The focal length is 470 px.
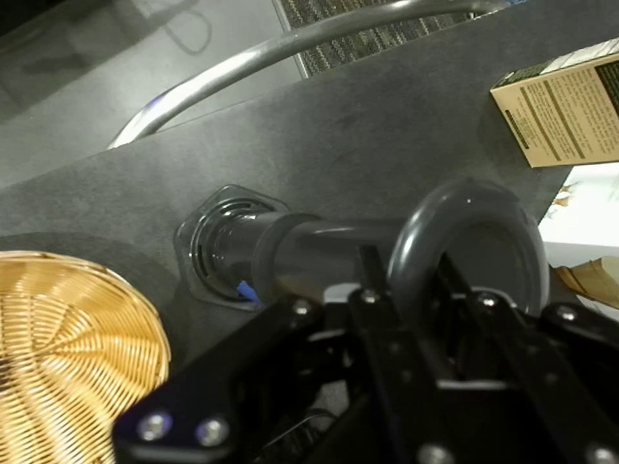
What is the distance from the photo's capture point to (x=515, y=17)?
51.1cm

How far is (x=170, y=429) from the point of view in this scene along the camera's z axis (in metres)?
0.081

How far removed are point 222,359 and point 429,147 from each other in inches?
16.00

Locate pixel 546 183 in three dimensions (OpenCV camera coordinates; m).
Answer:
(0.271, -0.055, 0.535)

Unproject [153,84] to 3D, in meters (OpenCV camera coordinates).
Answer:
(-0.367, -0.350, 1.125)

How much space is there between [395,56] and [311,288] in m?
0.307

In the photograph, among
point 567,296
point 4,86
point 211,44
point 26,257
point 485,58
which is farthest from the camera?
point 211,44

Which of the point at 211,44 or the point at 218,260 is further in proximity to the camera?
the point at 211,44

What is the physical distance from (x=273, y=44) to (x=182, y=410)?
0.456 metres

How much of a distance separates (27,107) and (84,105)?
0.358 feet

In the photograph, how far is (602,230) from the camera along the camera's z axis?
46.6cm

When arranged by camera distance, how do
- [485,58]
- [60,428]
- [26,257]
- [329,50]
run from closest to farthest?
[26,257]
[60,428]
[485,58]
[329,50]

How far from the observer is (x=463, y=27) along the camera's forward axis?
480mm

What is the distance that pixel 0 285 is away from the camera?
307mm

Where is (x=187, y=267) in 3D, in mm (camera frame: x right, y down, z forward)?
(-93, 27, 365)

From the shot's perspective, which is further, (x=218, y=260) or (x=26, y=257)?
(x=218, y=260)

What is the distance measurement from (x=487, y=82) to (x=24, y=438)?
50.9 centimetres

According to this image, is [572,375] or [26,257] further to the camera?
[26,257]

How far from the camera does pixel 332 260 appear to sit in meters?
0.210

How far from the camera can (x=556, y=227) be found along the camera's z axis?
1.689 ft

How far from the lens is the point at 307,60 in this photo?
130.0 cm

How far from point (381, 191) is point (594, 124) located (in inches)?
8.03

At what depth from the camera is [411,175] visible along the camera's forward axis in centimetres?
45.7
